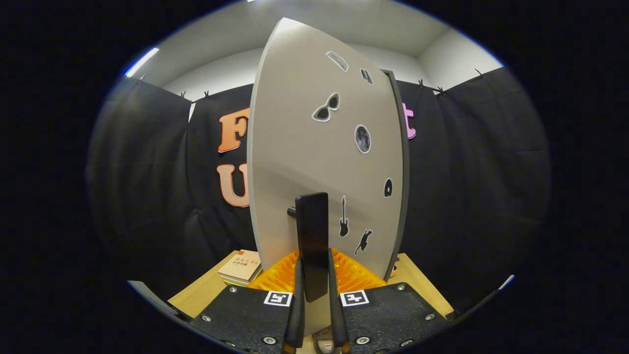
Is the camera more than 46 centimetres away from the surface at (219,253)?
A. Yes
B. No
A
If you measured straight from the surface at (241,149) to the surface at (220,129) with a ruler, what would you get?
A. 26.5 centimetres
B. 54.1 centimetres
A
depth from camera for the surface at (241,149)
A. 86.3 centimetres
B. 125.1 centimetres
A
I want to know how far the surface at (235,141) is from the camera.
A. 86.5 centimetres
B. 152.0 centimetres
A
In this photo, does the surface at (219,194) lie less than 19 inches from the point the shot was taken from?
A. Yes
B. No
B
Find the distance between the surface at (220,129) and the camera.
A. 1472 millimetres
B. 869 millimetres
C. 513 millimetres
B
